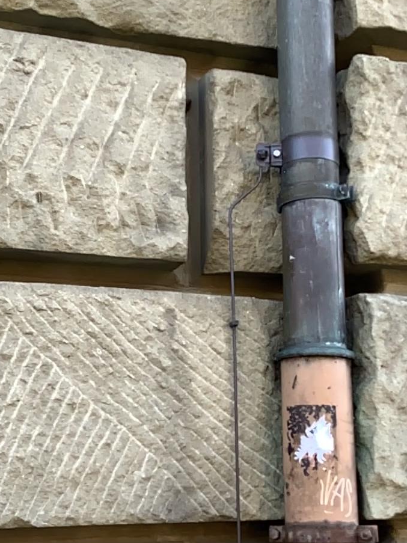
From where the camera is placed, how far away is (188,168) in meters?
1.97

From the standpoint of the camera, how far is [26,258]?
1904 millimetres

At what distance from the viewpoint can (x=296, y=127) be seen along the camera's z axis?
197 centimetres

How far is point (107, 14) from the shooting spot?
2.01 meters

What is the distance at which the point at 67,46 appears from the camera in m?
1.92

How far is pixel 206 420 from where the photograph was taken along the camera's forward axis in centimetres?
184

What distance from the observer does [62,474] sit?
1721mm

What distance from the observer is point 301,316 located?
76.0 inches

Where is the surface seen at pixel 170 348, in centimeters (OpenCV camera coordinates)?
(-6, 15, 184)

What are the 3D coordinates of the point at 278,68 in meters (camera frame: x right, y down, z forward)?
(0.16, -0.43, 2.01)

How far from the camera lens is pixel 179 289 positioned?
196 cm
